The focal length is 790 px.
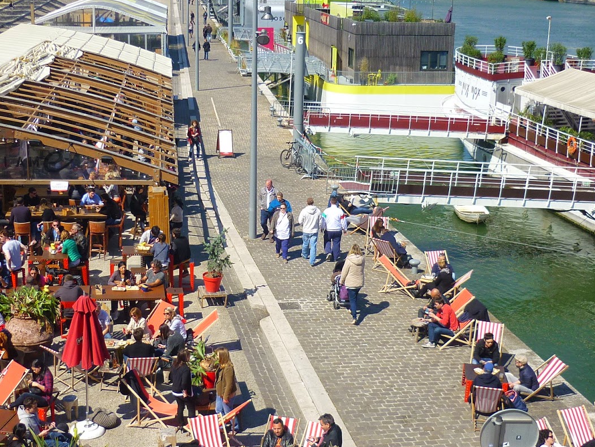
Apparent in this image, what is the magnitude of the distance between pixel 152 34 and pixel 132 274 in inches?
953

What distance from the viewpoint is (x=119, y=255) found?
53.8 ft

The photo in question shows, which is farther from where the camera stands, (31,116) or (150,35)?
(150,35)

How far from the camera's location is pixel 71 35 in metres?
28.8

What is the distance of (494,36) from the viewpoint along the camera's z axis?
7344 cm

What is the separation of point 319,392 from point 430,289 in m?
4.51

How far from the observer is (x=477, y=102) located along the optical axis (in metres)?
34.6

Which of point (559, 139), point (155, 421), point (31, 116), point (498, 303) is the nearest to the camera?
point (155, 421)

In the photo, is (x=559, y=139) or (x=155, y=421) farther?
(x=559, y=139)

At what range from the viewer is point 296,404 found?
11100mm

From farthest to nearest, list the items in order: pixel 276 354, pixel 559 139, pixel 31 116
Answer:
1. pixel 559 139
2. pixel 31 116
3. pixel 276 354

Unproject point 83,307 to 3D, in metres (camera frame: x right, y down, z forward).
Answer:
(-2.67, 1.04, 9.82)

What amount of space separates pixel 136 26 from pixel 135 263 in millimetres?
23156

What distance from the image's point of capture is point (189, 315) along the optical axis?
13.7 metres

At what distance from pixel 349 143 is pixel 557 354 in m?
18.6

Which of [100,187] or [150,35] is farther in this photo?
[150,35]

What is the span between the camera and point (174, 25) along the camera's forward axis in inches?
2616

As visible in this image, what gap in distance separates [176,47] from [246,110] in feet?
71.4

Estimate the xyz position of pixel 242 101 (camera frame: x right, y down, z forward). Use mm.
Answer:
(-2489, -5504, 35654)

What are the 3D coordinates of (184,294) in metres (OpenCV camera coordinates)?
(-2.10, 1.32, 14.63)

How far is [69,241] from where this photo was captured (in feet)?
46.7

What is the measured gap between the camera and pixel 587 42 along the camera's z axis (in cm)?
7385

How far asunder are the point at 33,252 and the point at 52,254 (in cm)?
53
